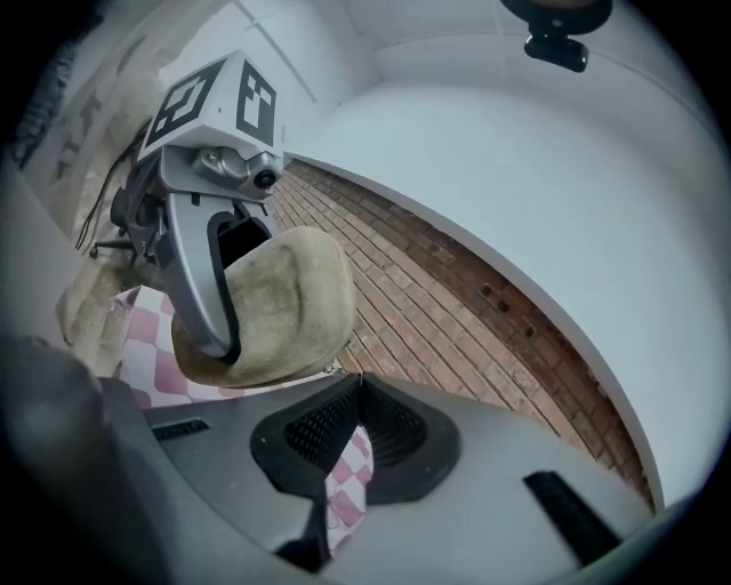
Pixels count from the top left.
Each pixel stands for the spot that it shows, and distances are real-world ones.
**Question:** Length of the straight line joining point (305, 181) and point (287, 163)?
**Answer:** About 33.0 in

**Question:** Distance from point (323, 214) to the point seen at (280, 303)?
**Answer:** About 40.1 in

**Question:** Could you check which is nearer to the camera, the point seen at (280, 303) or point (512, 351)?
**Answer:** The point seen at (280, 303)

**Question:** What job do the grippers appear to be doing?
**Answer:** Handling a worn tan object

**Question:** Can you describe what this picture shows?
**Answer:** A fisheye view over a grey gripper with black fingertips shows another gripper with square black-and-white markers holding a worn, tan, rounded object, with a pink-and-white checked cloth, a brick surface and a white wall around them.

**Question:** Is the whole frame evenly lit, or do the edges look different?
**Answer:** The edges and corners fade to black around a round fisheye view, while the middle is fairly well lit.

